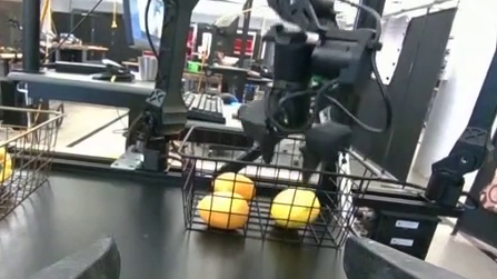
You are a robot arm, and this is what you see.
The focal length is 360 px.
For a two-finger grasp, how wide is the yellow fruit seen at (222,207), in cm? Approximately 7.5 cm.
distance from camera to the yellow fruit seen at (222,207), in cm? The camera is 54.4 cm from the yellow fruit seen at (222,207).
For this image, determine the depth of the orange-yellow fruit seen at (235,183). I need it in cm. Estimated at 59.7 cm.
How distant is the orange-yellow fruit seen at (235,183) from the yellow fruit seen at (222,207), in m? 0.068 m or so.
